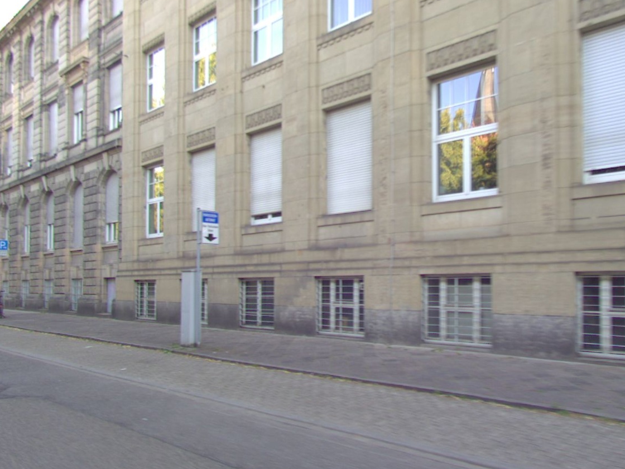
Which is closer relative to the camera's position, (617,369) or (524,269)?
(617,369)

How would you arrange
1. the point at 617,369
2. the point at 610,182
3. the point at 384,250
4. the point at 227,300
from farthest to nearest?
the point at 227,300 > the point at 384,250 > the point at 610,182 > the point at 617,369

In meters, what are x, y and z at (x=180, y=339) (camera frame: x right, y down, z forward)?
(-3.52, 2.77, 15.22)

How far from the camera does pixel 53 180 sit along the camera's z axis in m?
28.3

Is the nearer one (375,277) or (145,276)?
(375,277)

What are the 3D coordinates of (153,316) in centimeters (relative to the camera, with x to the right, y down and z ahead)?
(-557, 284, 2019)

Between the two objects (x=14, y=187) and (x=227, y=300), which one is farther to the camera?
(x=14, y=187)

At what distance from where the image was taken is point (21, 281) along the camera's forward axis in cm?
3151

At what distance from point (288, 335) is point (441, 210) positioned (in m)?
5.33

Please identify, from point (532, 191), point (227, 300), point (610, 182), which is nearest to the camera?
point (610, 182)

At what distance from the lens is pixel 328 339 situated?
13586mm

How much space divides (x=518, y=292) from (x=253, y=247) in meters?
8.41

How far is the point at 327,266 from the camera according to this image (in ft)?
44.6

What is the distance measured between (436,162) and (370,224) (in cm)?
207

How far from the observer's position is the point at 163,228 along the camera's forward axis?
19.8 metres

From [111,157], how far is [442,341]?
1681 cm

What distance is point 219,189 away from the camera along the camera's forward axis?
17.4 meters

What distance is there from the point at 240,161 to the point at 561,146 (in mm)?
9741

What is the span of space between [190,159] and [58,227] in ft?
37.7

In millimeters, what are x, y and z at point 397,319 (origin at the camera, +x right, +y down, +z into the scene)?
(1828, 1784, 11802)

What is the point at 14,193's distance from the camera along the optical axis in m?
32.5

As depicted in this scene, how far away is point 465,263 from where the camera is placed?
10.7m

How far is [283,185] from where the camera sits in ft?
49.9
